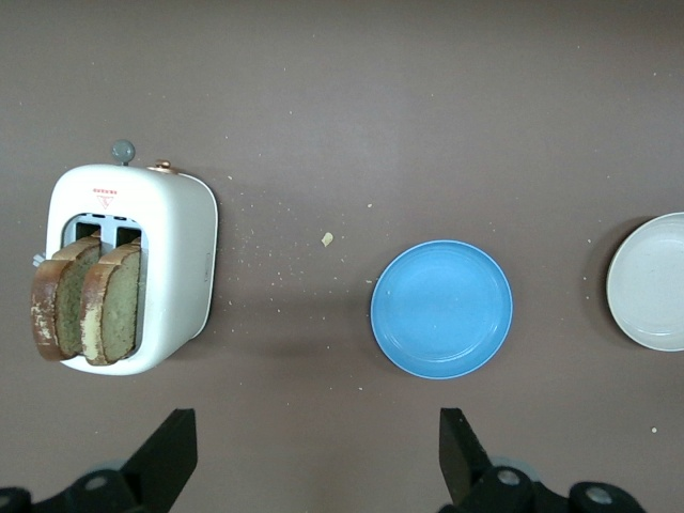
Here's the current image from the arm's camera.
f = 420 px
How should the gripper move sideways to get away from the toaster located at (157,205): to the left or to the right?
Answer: Right
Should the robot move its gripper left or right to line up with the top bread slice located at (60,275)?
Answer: Left
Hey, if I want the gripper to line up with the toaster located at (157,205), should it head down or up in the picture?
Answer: Up
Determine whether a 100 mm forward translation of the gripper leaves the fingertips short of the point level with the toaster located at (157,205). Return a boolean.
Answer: True
